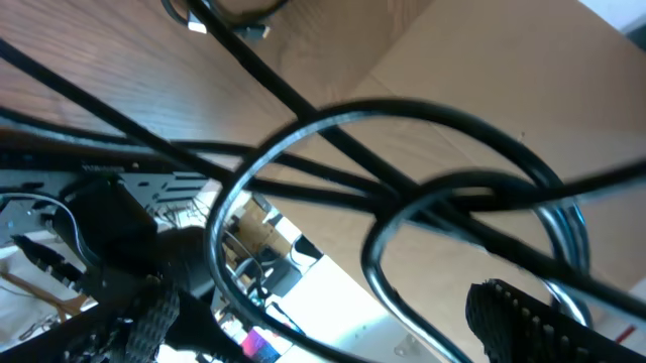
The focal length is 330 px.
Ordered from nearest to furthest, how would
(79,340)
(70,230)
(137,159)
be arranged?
(79,340), (70,230), (137,159)

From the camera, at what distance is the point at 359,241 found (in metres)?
0.819

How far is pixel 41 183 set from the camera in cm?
24.3

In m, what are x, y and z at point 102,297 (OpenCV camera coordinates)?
(-0.174, 0.091, 0.254)

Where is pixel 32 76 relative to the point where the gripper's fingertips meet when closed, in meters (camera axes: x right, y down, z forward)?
(-0.180, -0.099, 0.105)

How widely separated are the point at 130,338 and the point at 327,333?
419.9 centimetres

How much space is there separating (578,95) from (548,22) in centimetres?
17.7

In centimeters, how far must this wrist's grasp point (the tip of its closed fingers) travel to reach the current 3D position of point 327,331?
417.8

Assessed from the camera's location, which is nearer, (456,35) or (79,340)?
(79,340)

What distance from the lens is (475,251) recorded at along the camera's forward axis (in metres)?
0.771

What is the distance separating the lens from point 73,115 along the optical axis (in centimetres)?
25.2

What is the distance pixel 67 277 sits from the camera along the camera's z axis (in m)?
0.286

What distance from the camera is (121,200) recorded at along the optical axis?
285mm

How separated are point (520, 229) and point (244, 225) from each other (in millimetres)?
3306

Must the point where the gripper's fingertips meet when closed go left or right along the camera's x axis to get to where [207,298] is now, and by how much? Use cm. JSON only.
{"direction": "left", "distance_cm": 9.9}

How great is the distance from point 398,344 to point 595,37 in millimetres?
3748

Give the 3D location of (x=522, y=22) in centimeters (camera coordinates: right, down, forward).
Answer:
(44.8, -36.3, 73.8)

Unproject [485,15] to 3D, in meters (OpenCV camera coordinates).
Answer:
(0.368, -0.385, 0.750)

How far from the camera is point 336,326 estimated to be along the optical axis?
387.4 centimetres

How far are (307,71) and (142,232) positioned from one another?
1.148 feet

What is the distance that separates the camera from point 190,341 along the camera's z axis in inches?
9.65

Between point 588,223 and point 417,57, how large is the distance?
1.765 feet

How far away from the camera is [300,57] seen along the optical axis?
1.540 feet

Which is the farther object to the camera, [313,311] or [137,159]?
[313,311]

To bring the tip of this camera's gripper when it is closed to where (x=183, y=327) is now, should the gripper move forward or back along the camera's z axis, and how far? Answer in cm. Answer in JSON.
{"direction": "forward", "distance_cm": 15.1}

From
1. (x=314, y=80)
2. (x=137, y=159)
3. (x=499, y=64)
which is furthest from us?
(x=499, y=64)

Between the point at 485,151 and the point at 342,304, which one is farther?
the point at 342,304
